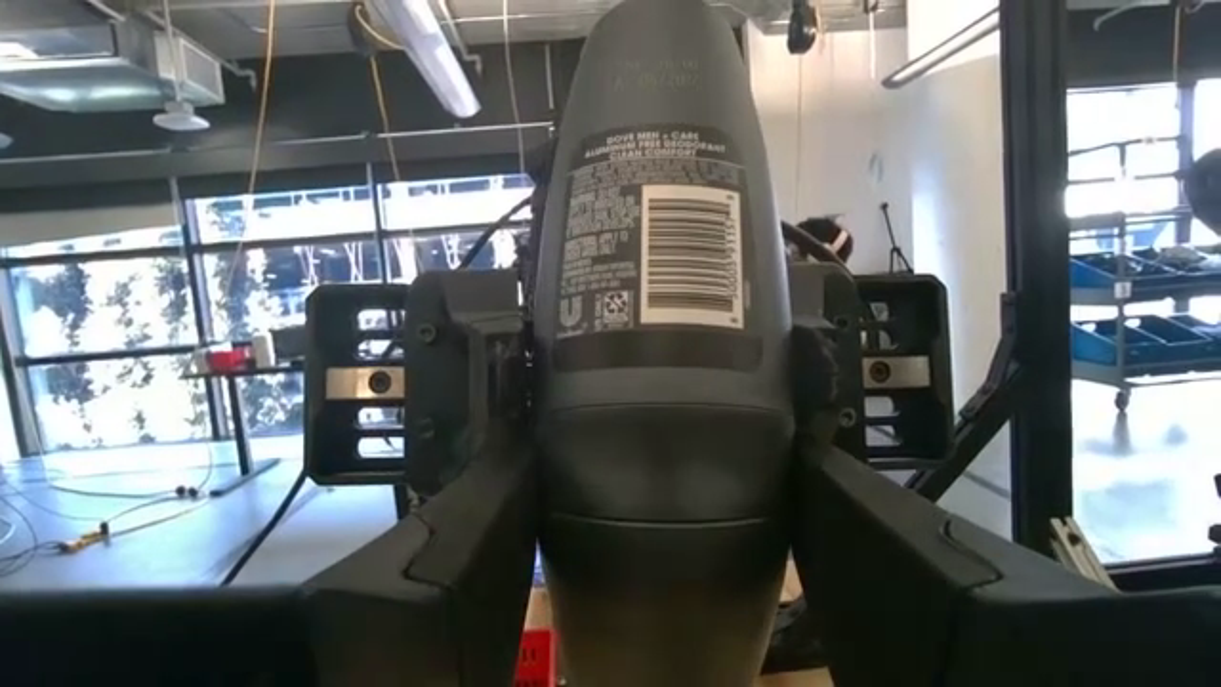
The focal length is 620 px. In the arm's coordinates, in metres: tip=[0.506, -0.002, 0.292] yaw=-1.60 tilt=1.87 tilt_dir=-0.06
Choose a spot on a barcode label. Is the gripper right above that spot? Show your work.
Barcode label: pixel (693, 212)
Spot straight below the gripper: (671, 456)
Offset right in the image ≈ 0.006 m
Offset up in the image ≈ -0.012 m, after correcting for the viewing angle (in raw pixels, the point is above the landing spot)
Image right, in the arm's axes = (cos(yaw), sin(yaw)) = (cos(-1.60), sin(-1.60)) = (-0.029, -1.000)
Image up, in the arm's axes = (-sin(yaw), cos(yaw)) = (1.000, -0.029)
Move = offset right × image right + offset up × image up = 0.006 × (-0.029, -1.000) + (-0.012) × (1.000, -0.029) = (-0.012, -0.006) m
Goal = tip + move = (0.506, -0.002) + (-0.012, -0.006) = (0.494, -0.008) m
Distance to move = √((-0.012)² + (-0.006)²) = 0.013 m
Lined up (within 0.02 m)? 0.013 < 0.02, so yes
